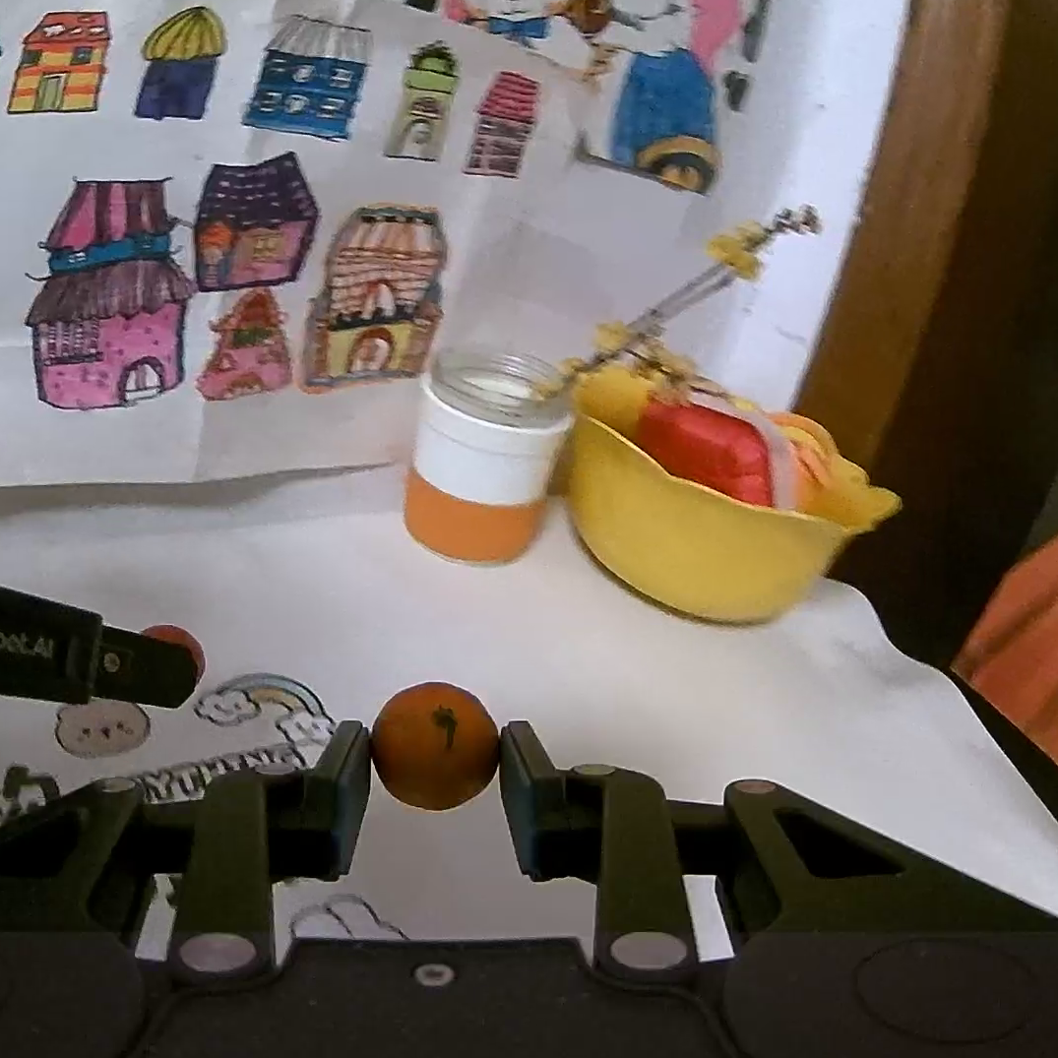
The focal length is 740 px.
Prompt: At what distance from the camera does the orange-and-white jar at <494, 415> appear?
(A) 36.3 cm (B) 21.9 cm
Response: A

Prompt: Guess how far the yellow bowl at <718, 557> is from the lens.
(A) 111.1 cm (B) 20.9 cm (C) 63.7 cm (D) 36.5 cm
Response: D

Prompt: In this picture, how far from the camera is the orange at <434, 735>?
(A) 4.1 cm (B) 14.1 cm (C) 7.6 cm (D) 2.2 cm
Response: B

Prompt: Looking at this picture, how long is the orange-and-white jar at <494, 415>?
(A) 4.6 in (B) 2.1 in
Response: A

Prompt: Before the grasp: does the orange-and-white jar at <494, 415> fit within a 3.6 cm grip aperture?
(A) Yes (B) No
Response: B

